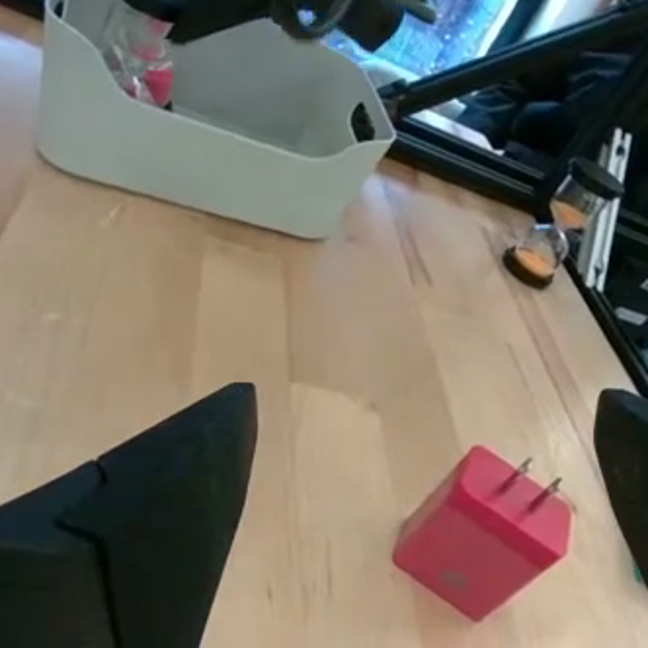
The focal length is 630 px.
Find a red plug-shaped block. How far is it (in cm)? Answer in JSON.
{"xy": [483, 539], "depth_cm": 23.3}
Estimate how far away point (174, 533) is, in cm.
7.4
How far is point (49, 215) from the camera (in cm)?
31.4
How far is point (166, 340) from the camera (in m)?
0.289
